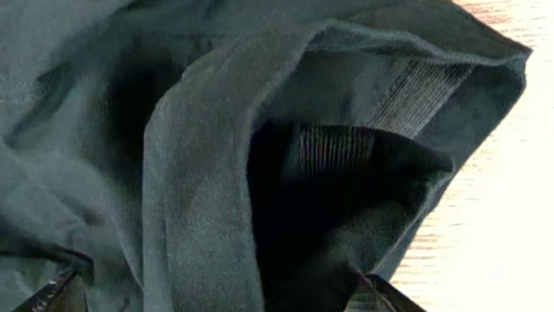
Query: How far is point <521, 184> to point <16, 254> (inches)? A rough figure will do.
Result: 11 inches
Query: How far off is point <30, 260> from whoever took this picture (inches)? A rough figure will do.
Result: 11 inches
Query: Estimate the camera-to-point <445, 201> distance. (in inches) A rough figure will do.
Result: 9 inches
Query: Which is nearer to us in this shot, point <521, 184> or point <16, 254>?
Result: Point <521, 184>
